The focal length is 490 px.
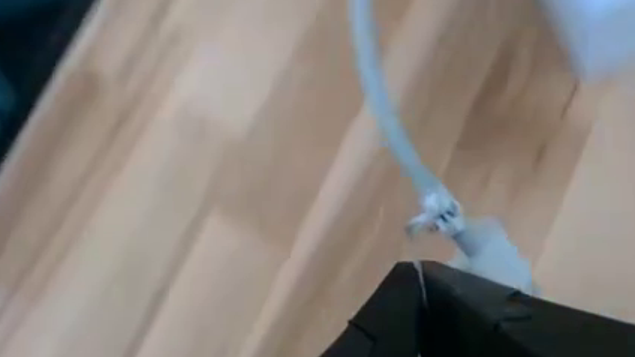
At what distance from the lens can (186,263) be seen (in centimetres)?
21.8

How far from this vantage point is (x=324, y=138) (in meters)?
0.213

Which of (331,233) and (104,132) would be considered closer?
(331,233)

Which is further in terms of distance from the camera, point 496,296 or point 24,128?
point 24,128

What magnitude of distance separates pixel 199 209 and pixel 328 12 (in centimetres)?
11.0

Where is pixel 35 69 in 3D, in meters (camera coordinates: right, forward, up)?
(-0.166, 0.306, 0.064)

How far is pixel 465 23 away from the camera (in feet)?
0.671

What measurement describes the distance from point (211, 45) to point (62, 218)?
11.4 centimetres

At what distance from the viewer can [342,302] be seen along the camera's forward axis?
7.29 inches

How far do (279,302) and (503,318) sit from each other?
14.1cm

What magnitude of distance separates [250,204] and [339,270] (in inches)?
2.02

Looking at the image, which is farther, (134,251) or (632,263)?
(134,251)

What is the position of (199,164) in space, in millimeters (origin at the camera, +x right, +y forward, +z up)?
(-54, 234, 6)

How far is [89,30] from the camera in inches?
11.79

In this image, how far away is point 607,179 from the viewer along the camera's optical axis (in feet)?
0.532

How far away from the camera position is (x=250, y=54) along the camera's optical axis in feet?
0.807

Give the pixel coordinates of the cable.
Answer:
[378, 90]

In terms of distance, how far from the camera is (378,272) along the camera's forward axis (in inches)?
7.24
